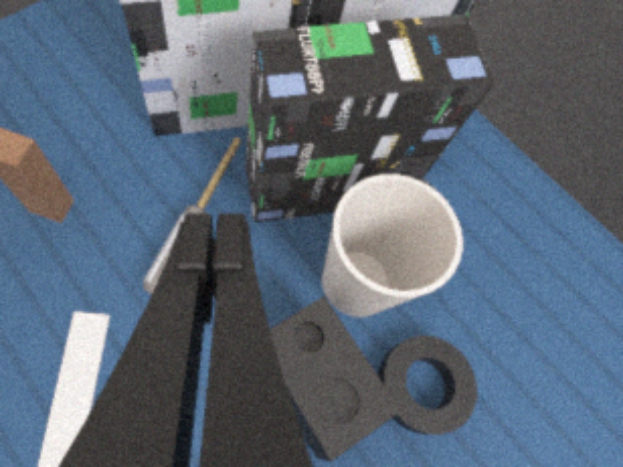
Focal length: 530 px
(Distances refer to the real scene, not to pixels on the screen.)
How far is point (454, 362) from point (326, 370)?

Approximately 3.8 inches.

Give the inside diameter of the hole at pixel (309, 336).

Approximately 0.7 inches.

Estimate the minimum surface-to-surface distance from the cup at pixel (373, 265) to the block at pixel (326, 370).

Approximately 0.4 inches.

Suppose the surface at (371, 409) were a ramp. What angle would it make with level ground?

Approximately 1°.

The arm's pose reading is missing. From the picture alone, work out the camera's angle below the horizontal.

Approximately 68°.

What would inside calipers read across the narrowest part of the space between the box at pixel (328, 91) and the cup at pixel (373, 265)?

Approximately 0.8 inches.

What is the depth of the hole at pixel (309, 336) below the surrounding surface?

Approximately 0.3 inches.

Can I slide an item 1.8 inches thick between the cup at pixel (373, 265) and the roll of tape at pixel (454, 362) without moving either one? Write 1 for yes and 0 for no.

0

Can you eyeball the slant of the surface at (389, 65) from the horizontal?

Approximately 0°.

